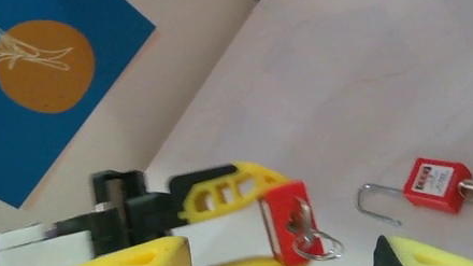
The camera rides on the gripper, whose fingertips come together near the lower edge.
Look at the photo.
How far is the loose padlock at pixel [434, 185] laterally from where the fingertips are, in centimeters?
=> Right by 12.6cm
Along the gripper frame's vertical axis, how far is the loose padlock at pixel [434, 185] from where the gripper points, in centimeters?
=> Down by 14.3cm
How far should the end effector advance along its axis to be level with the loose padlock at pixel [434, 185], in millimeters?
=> Roughly 215mm
